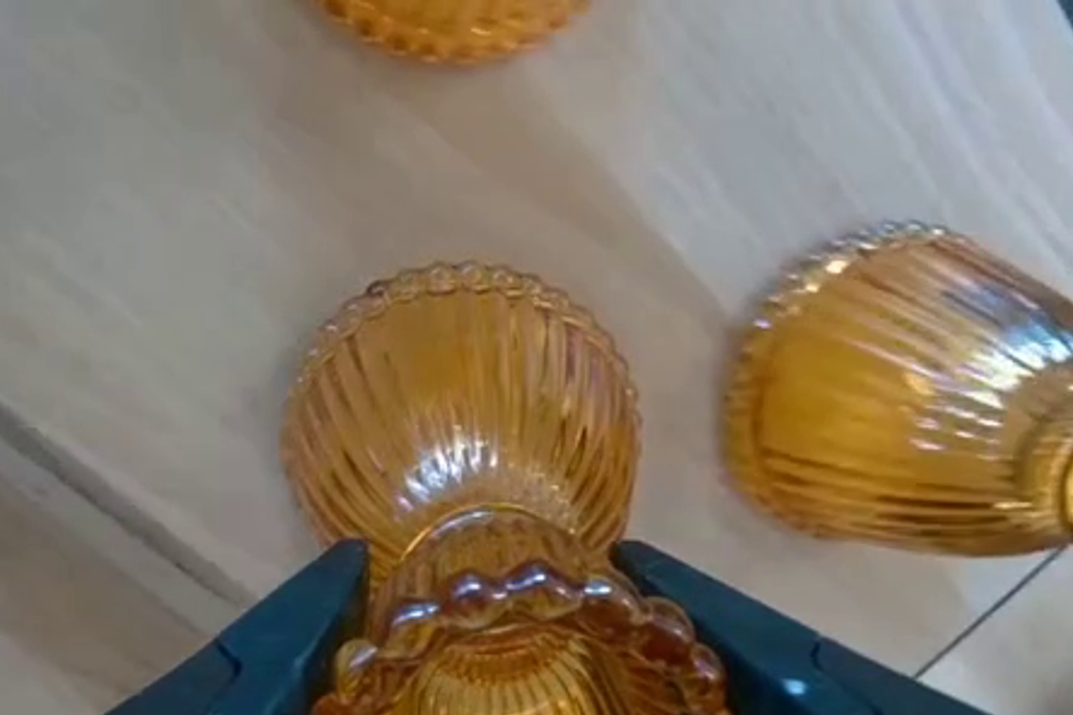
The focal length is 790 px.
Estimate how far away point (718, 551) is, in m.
0.177
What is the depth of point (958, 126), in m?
0.155
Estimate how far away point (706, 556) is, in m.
0.177
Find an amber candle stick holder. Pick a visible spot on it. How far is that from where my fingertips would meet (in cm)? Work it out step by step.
Where the fingertips would meet: pixel (501, 571), depth ≈ 10.9 cm
Amber candle stick holder: pixel (953, 426), depth ≈ 13.0 cm
Ahead = object depth - fingertip depth = 13.0 - 10.9 = 2.1 cm
Right of the fingertips ≈ 7.7 cm
Down from the fingertips ≈ -2.0 cm
Straight-line distance = √(ahead² + right² + down²) = √(2.1² + 7.7² + (-2.0)²) = 8.2 cm
